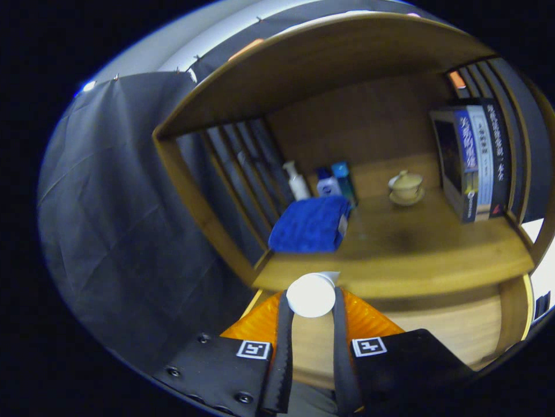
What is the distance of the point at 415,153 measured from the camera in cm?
37.3

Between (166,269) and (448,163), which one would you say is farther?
(166,269)

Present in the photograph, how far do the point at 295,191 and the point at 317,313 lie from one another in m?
0.442

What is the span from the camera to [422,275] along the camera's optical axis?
225mm

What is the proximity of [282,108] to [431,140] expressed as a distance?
0.419 meters

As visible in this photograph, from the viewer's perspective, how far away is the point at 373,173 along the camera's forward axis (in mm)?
464

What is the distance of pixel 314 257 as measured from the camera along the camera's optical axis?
405 mm

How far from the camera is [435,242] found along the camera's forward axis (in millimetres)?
268

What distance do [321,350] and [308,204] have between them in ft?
1.327

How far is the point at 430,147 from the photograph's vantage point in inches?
13.49

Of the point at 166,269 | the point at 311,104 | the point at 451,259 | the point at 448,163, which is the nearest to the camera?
the point at 451,259

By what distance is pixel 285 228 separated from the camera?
461 mm

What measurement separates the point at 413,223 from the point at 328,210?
20.8 cm

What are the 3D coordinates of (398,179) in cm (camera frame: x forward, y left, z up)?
(42.2, -31.5, 9.4)

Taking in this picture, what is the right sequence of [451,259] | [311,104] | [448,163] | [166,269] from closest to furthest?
[451,259] < [448,163] < [311,104] < [166,269]

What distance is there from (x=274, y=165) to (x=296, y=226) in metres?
0.215

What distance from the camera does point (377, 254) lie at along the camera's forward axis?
12.88 inches

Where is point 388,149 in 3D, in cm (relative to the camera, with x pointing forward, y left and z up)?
(40.8, -27.9, 18.1)

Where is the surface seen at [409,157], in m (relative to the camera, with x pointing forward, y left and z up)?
(0.388, -0.334, 0.160)

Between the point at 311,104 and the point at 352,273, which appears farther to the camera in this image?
the point at 311,104

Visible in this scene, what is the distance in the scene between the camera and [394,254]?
30.4 cm

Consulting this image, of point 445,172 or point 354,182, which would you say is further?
point 354,182

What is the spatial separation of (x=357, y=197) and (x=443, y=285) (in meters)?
0.384
